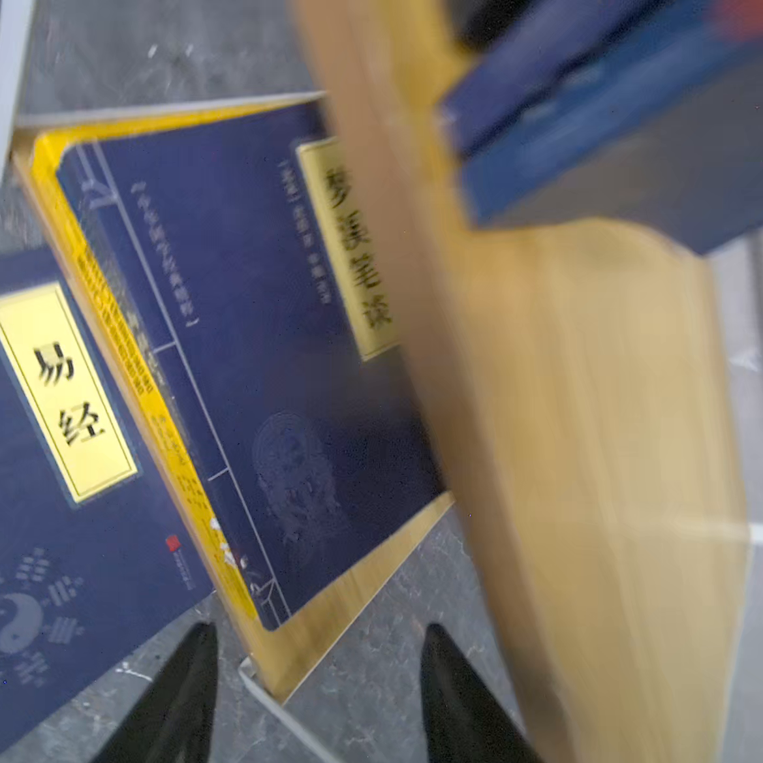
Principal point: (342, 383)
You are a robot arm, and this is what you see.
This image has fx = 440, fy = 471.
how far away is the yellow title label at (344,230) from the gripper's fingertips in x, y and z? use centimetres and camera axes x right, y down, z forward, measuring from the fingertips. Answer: (1.3, -11.9, 10.3)
